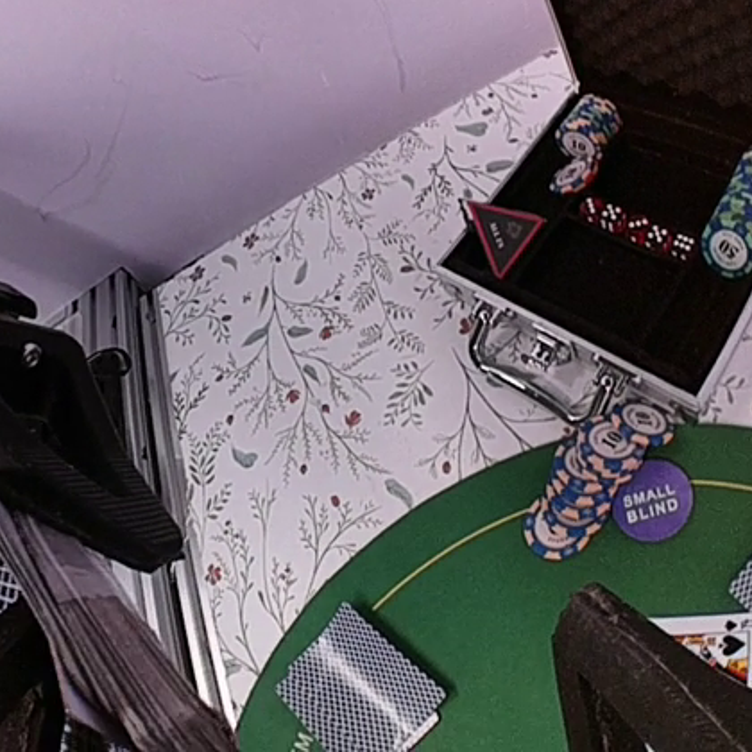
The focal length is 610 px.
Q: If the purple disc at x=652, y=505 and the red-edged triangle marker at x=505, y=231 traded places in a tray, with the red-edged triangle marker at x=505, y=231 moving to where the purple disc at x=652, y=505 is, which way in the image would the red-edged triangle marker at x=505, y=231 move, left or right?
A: Right
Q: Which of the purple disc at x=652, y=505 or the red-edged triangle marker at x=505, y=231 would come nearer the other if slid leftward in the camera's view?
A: The purple disc
